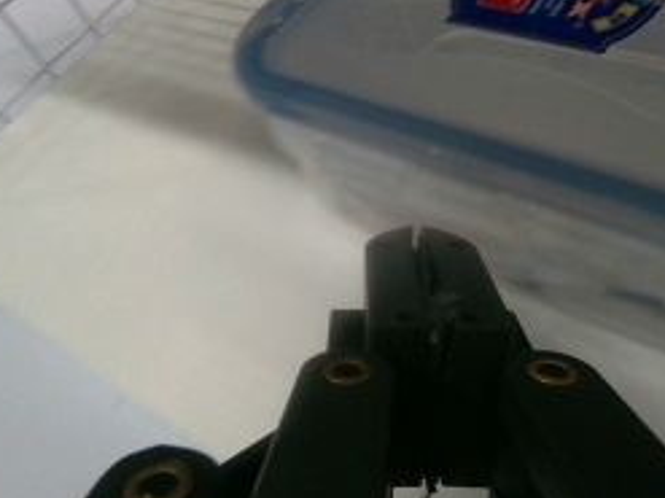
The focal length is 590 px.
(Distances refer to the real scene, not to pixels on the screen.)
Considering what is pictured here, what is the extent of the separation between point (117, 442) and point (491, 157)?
0.400 feet

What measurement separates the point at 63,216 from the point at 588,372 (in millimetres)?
167

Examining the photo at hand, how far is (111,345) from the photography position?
0.507 feet

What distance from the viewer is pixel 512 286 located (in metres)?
0.130

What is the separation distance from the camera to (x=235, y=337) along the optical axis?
0.146 metres

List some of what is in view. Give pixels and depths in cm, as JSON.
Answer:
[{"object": "lidded container", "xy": [650, 103], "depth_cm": 8.7}]

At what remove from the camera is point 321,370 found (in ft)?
0.241

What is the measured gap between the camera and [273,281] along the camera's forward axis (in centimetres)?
15.2

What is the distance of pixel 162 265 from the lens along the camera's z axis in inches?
6.50

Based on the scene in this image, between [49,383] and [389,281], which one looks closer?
[389,281]

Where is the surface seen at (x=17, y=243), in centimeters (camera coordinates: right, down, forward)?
(-9.8, -0.2, 18.7)

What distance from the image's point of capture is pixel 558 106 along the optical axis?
9.1 centimetres

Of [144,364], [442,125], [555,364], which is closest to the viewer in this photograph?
[555,364]

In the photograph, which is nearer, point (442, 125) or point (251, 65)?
point (442, 125)

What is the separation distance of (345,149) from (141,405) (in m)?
0.081

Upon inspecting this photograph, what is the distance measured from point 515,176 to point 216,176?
0.112 m

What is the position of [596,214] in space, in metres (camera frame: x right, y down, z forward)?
(0.038, -0.005, 0.082)

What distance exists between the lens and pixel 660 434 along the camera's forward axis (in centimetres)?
10.7
